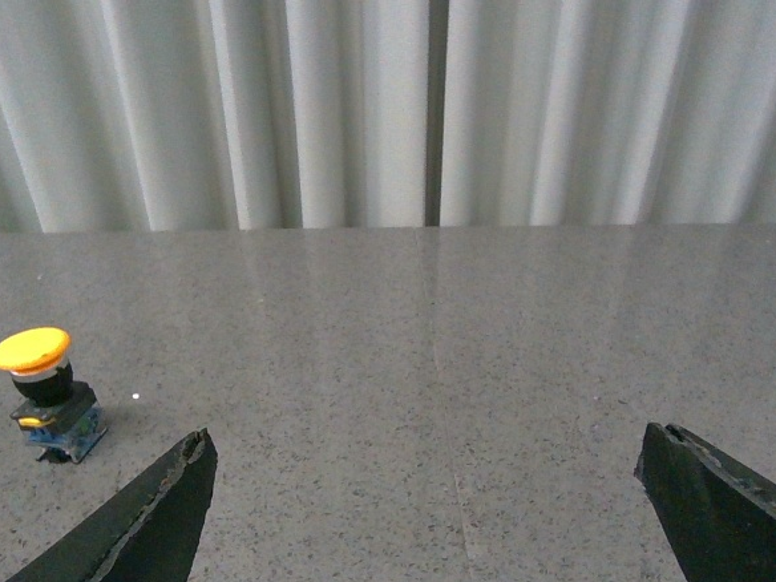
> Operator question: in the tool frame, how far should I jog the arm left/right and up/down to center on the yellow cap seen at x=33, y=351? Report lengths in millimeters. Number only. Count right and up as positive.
-193, -87
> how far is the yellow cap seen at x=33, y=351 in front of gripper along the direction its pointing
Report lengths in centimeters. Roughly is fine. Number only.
17
